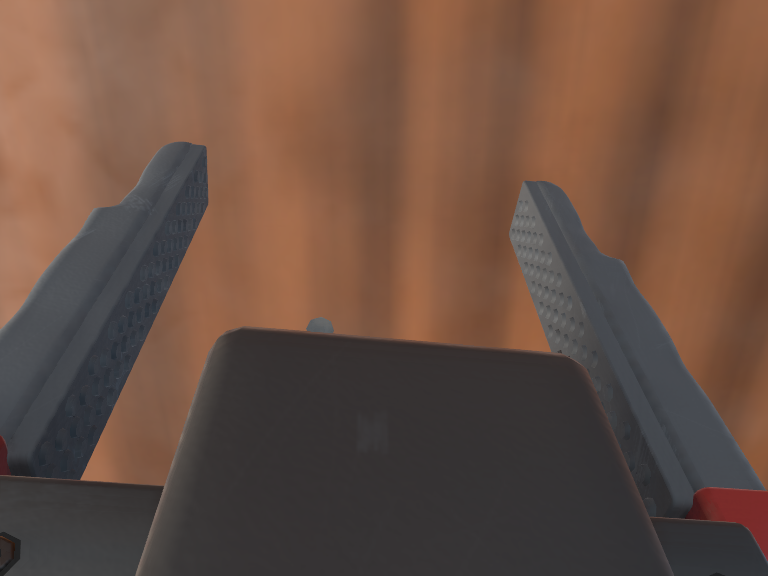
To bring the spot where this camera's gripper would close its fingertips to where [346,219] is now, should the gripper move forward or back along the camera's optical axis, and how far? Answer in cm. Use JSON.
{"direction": "forward", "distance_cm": 3.7}

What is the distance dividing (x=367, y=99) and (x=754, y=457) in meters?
0.20

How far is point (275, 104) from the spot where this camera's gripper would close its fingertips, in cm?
4.5

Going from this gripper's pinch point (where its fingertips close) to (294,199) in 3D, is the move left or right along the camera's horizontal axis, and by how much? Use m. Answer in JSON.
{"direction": "left", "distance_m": 0.023}

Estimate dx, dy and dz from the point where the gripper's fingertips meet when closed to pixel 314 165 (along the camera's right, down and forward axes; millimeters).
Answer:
(-16, -13, 29)

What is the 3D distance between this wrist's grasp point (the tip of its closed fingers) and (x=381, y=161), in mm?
32

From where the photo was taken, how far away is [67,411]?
8.6 cm

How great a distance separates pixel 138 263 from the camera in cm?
11.2

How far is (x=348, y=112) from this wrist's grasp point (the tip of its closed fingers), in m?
0.04

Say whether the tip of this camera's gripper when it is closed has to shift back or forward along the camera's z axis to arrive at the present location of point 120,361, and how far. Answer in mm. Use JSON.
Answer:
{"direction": "back", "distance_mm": 61}

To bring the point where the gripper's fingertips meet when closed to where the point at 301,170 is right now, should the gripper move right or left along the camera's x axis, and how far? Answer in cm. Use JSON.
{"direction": "left", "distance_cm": 2.1}

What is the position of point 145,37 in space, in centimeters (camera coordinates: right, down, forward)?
(-6.7, -7.1, 17.9)

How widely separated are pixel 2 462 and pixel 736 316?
0.732 ft

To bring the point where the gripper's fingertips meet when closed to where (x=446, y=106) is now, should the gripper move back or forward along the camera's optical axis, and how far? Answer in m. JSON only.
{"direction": "forward", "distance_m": 0.021}

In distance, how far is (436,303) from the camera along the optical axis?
0.22 metres

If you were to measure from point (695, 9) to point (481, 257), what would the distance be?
9.3cm

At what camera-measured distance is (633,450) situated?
0.10 meters

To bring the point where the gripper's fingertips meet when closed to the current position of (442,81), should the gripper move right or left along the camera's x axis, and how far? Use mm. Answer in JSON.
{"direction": "right", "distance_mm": 22}

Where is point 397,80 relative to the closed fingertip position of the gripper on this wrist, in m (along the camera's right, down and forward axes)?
(0.009, -0.035, 0.018)

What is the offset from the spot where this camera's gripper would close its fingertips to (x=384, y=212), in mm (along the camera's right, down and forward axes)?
(5, 1, 36)
